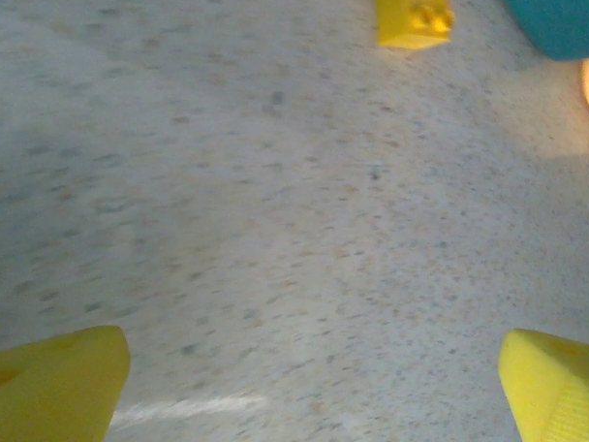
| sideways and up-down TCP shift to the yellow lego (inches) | 2 right, 3 up |
